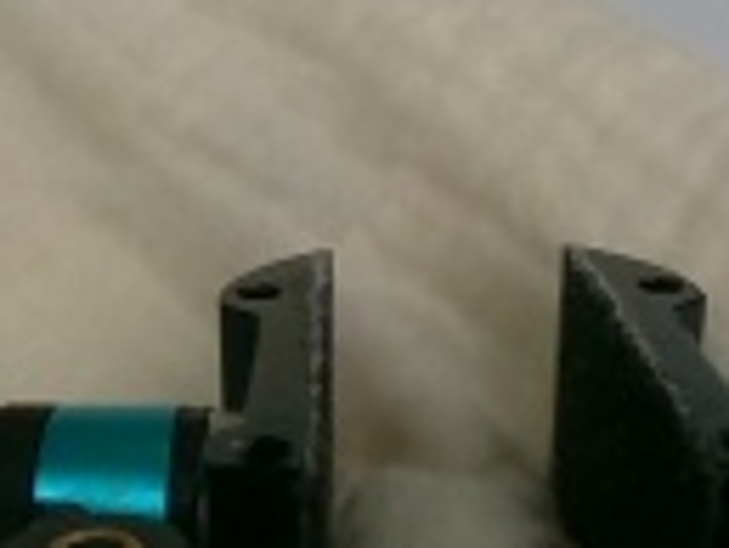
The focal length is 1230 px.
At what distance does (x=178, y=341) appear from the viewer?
0.368 ft

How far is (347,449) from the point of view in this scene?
0.102 metres

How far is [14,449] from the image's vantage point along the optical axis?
76 mm

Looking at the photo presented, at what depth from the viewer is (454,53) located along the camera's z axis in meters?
0.128

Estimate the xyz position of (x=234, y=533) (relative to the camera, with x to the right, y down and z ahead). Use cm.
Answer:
(-0.7, 1.5, 6.9)

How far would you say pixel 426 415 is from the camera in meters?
0.103

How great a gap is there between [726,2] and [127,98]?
0.074m

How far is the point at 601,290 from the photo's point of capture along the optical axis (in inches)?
3.58

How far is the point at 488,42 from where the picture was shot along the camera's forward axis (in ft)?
0.422

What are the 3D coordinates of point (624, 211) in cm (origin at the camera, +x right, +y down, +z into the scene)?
(2.4, -0.6, 11.7)

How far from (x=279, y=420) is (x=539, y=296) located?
0.147 feet

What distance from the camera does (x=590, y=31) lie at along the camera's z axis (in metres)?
0.130

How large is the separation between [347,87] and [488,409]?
1.66 inches

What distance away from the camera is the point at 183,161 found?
0.125 meters

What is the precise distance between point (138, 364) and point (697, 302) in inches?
1.95

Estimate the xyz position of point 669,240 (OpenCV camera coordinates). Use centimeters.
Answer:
(2.8, -0.3, 11.6)

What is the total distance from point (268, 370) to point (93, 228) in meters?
0.048

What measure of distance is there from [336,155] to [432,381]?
3.0cm
